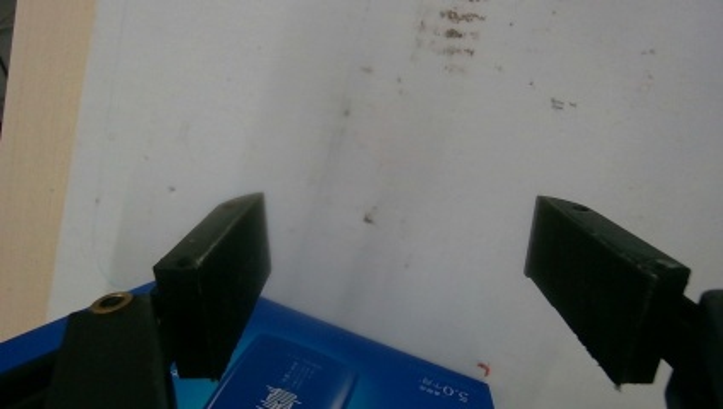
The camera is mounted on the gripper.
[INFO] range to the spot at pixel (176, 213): 28.6 cm
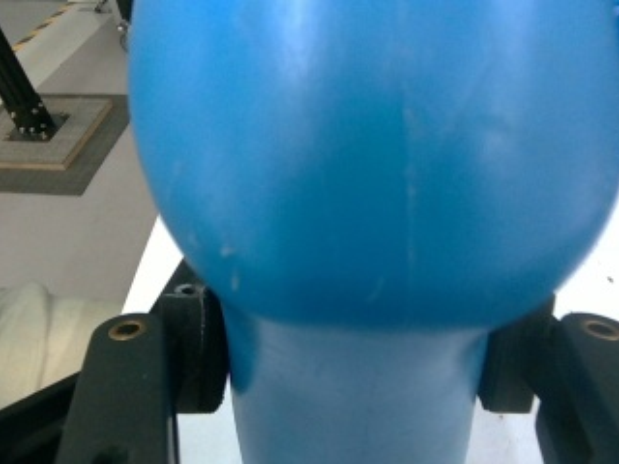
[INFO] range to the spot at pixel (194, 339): 7.6 cm
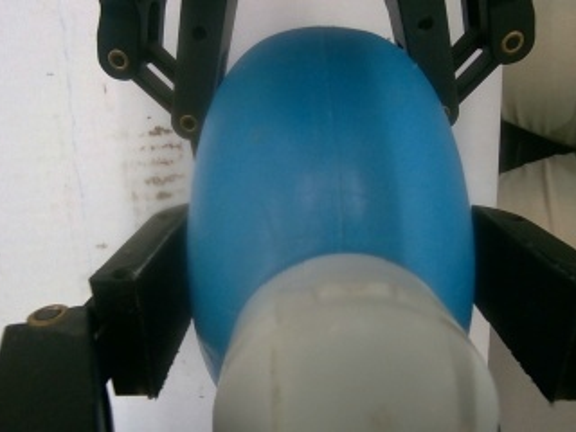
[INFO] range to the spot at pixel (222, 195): 7.6 cm
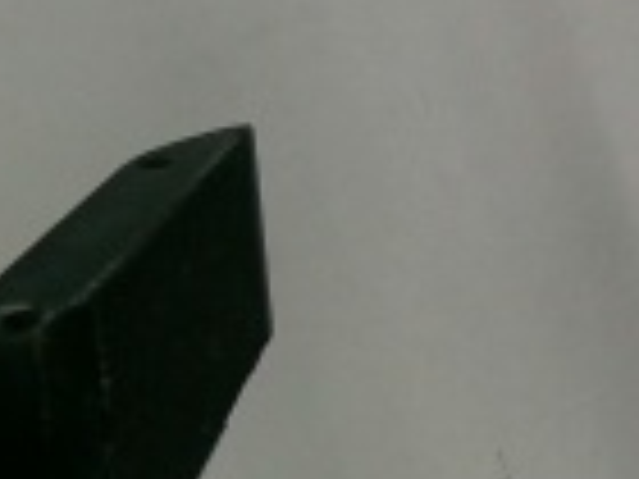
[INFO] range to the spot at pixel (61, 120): 24.0 cm
